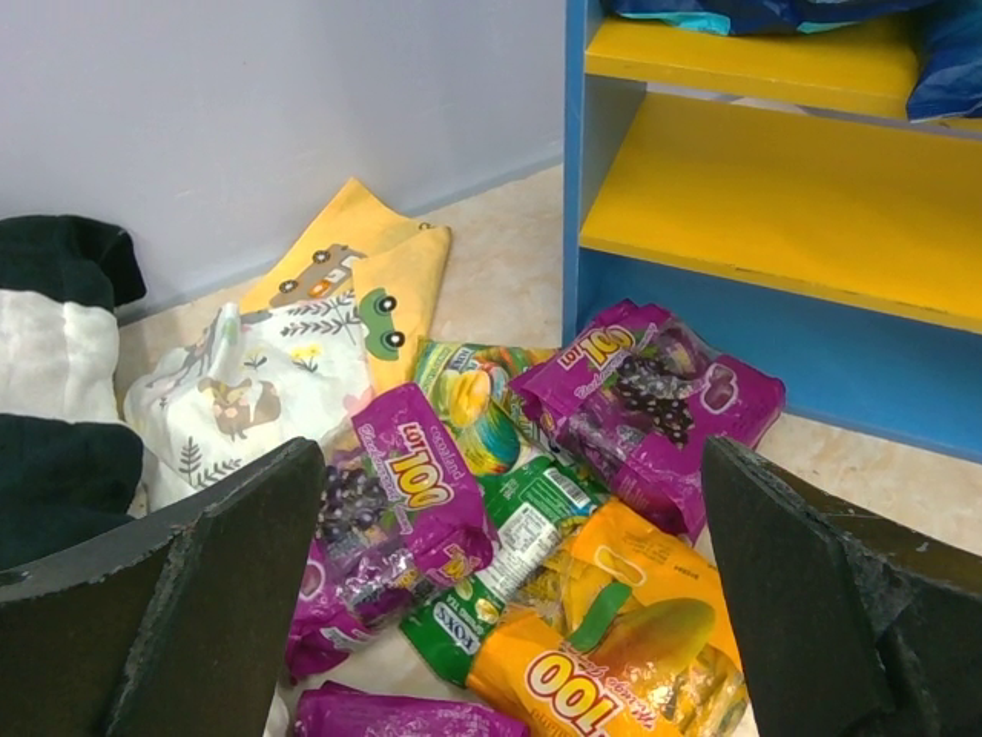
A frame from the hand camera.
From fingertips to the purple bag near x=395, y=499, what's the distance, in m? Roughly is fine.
0.30m.
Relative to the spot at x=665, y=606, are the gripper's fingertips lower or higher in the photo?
Higher.
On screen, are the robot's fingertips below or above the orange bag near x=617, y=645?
Above.
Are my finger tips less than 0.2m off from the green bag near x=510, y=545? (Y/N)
N.
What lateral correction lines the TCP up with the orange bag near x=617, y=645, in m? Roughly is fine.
0.06m to the right.
